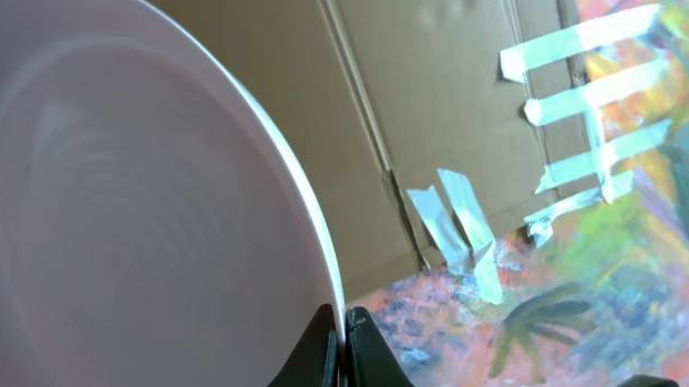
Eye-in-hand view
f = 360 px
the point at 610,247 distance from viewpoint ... 0.779 m
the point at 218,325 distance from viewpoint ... 0.116 m
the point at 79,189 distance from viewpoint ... 0.130 m
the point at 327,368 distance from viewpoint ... 0.067 m
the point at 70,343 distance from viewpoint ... 0.142 m
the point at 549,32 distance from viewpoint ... 0.647 m
